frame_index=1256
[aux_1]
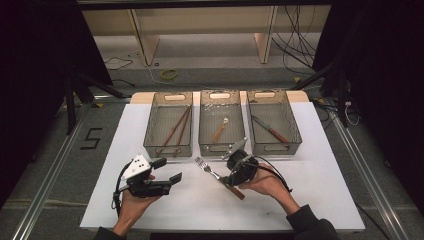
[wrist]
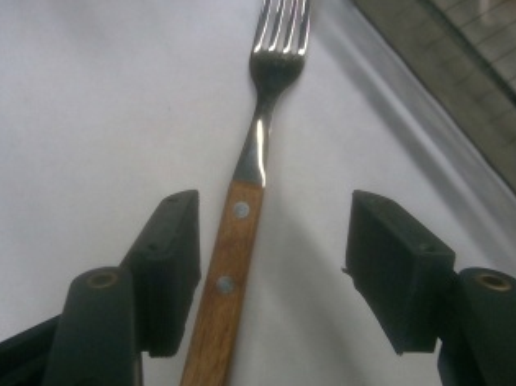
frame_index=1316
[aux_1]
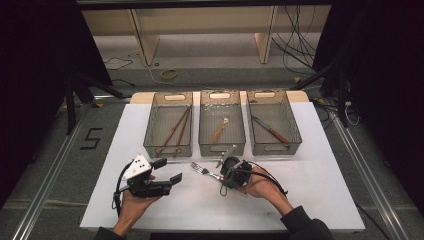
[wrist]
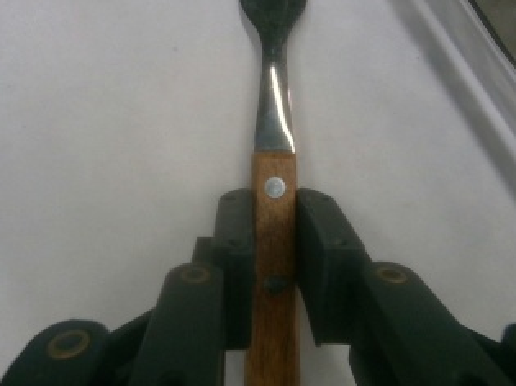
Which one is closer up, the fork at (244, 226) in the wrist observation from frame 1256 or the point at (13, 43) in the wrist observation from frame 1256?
The fork at (244, 226) in the wrist observation from frame 1256 is nearer.
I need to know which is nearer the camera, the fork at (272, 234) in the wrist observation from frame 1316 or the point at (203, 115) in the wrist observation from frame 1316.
The fork at (272, 234) in the wrist observation from frame 1316, I think.
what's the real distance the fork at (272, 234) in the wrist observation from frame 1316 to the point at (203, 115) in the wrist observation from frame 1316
Looks like 5.1 centimetres.
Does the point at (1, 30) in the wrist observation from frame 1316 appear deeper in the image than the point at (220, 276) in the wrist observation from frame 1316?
yep
